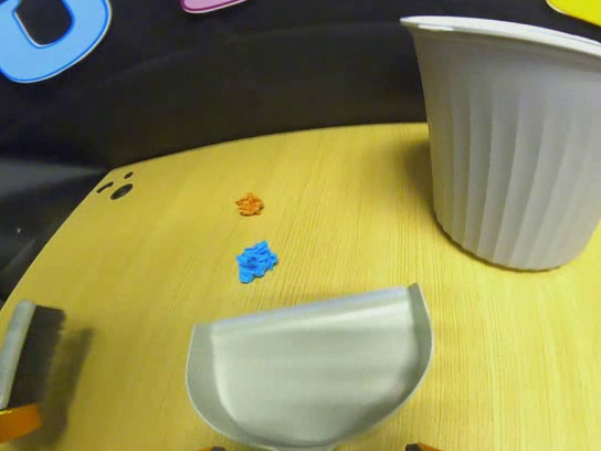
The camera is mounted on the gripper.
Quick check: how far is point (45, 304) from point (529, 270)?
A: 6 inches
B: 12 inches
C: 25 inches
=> C
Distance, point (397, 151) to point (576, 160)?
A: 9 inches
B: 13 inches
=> B
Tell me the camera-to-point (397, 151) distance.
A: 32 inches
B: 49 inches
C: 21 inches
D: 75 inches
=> C
